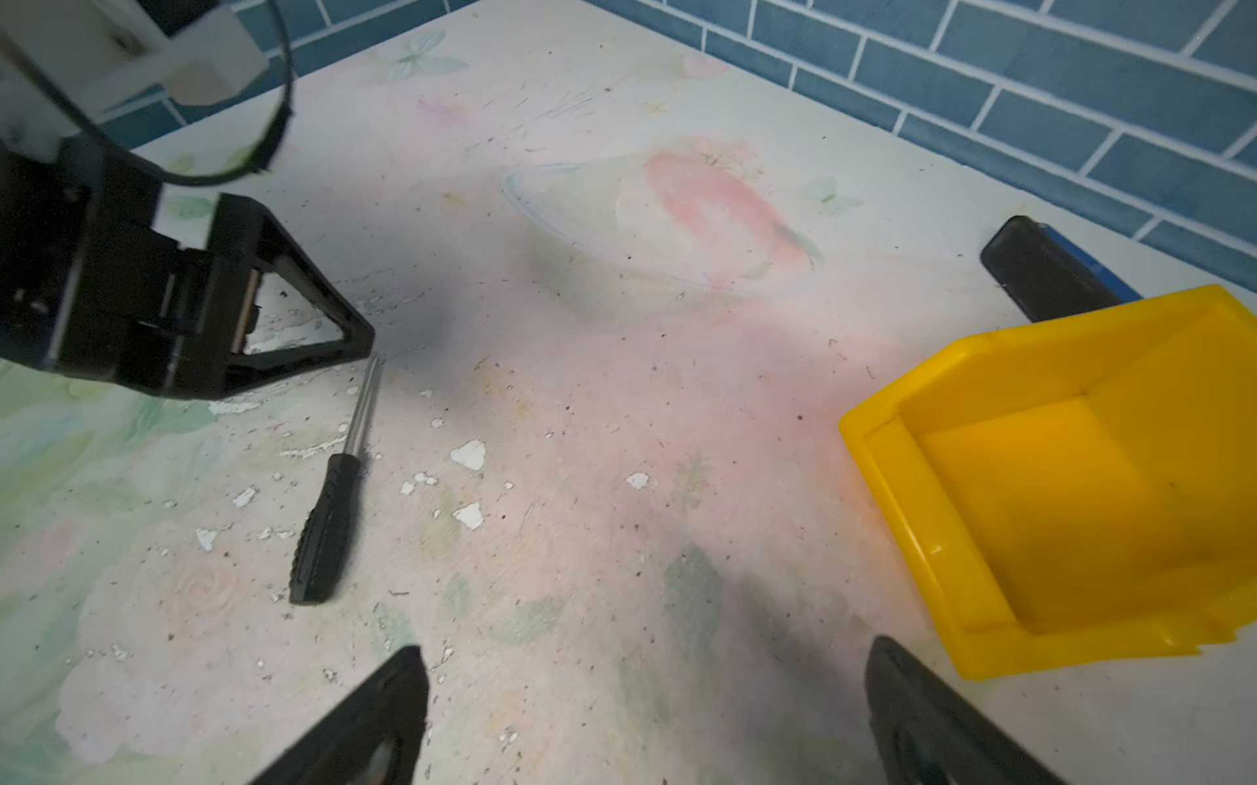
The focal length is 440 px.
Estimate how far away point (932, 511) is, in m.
0.206
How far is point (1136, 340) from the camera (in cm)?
22.3
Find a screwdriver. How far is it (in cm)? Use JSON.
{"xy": [320, 554], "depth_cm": 22.5}
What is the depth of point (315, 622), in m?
0.223
